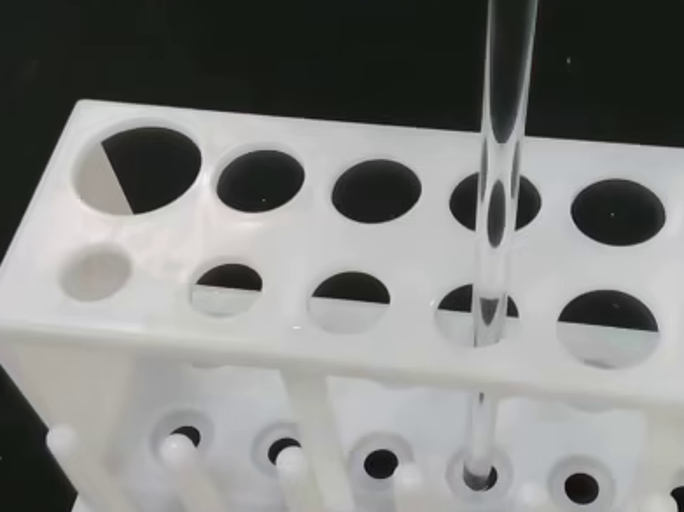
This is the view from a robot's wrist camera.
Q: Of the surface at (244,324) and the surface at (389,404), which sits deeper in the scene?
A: the surface at (389,404)
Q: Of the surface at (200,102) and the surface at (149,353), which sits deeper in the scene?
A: the surface at (200,102)
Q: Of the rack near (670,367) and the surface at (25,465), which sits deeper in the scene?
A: the surface at (25,465)
